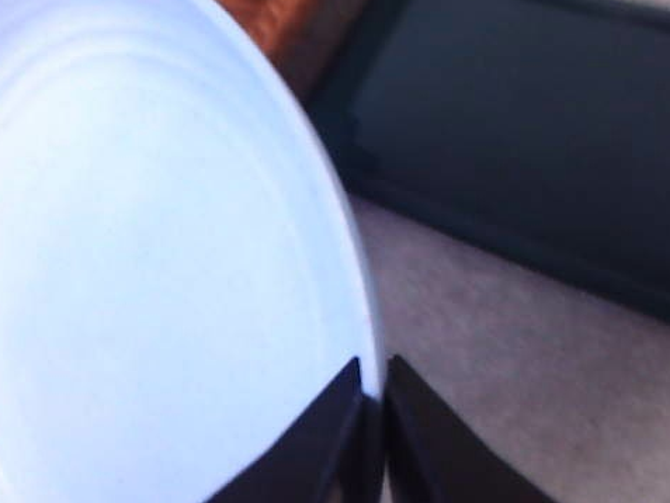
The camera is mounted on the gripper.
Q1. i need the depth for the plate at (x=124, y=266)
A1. Estimated at 18.7 cm.

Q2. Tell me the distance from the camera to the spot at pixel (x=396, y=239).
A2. It's about 33.9 cm away.

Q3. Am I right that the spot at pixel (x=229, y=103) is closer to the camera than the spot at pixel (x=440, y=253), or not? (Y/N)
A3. Y

